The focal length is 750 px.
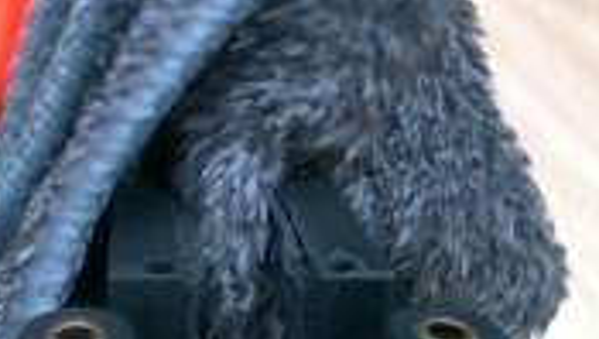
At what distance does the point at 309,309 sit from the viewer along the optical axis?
0.08 meters

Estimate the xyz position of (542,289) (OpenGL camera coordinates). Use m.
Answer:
(0.037, -0.019, -0.124)

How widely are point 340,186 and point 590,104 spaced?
0.20 m

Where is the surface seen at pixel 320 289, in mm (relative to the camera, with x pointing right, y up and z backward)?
(2, -12, -76)

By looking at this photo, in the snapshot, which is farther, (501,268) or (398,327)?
(501,268)

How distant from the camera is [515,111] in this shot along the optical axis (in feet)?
0.86

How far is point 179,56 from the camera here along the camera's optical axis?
8.6 cm

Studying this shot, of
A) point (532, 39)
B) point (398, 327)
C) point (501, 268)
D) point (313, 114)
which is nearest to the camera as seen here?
point (398, 327)

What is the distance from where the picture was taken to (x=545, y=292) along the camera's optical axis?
0.12m

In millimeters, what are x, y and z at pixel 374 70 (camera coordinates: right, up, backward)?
(9, 13, -97)

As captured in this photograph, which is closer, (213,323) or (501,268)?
(213,323)

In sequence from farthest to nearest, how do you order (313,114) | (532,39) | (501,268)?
(532,39)
(501,268)
(313,114)

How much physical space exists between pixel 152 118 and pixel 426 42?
3.8 cm

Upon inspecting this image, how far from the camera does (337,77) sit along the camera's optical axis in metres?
0.10

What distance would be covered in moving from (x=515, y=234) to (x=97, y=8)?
2.82 inches

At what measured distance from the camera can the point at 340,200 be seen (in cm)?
9.1

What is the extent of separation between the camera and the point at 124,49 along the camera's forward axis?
0.09m

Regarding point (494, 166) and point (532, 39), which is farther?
point (532, 39)

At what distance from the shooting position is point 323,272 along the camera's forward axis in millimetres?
76

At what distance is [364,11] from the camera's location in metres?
0.10

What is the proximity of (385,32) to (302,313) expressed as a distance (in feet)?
0.13

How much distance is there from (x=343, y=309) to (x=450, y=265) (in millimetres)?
40

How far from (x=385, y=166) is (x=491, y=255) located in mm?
24
